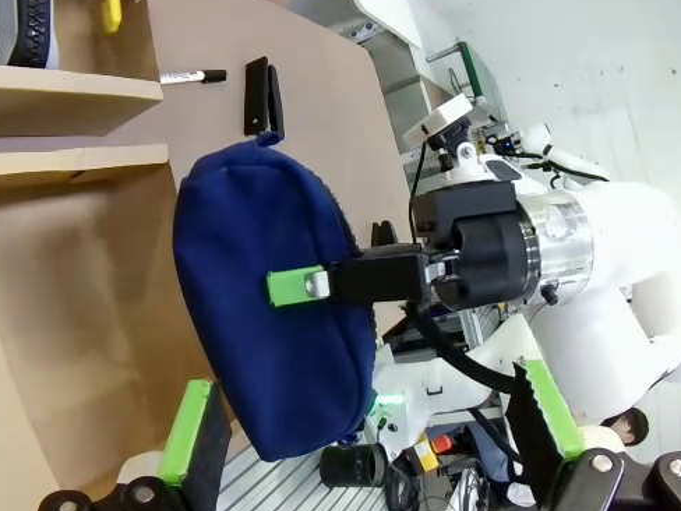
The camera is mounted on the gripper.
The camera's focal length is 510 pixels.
Operator: Kindly provide the distance between point x=631, y=39 and the yellow utility knife located at x=112, y=7. Tell me briefly.
Robot: 3693mm
Operator: What's the depth to the black marker pen located at x=191, y=77? Tell me briefly.
Robot: Looks like 560mm.
Operator: In this picture, how far from the camera is the yellow utility knife located at x=112, y=7? Tell me briefly.
Robot: Roughly 390mm.
Operator: Point x=641, y=232: less than 180mm from camera? Write 1 for yes and 0 for no.
Robot: 0
Operator: What's the distance from my viewpoint to point x=216, y=95? Tell me briefly.
Robot: 606mm, roughly.
Operator: need distance the black marker pen located at x=191, y=77 to point x=486, y=207
Answer in a sentence.
Robot: That's roughly 395mm.
Operator: quick check: point x=85, y=504 or point x=486, y=207 closer to cam? Answer in a sentence.
Robot: Point x=85, y=504 is in front.
